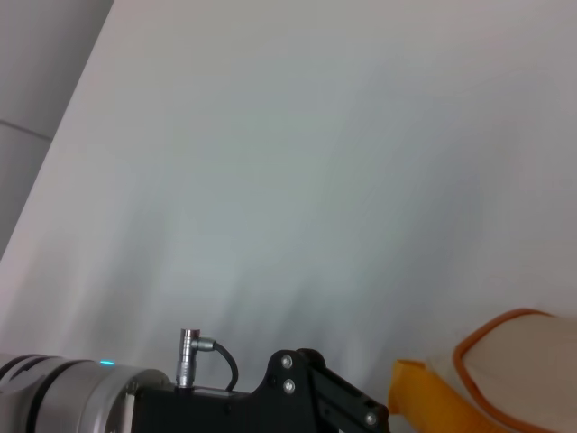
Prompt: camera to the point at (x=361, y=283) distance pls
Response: 33.9 centimeters or so.

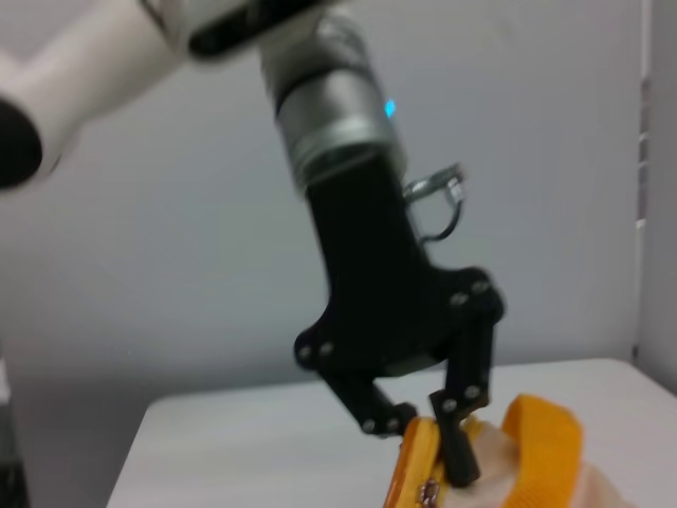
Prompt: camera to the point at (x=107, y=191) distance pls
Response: 73.5 centimeters or so.

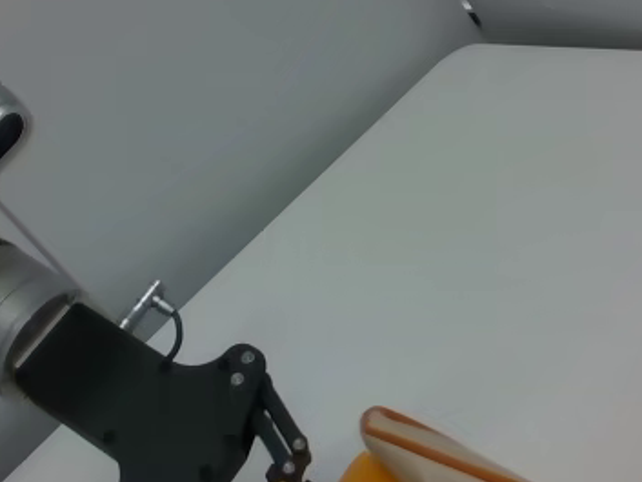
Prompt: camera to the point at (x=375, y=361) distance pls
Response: 64.2 centimeters or so.

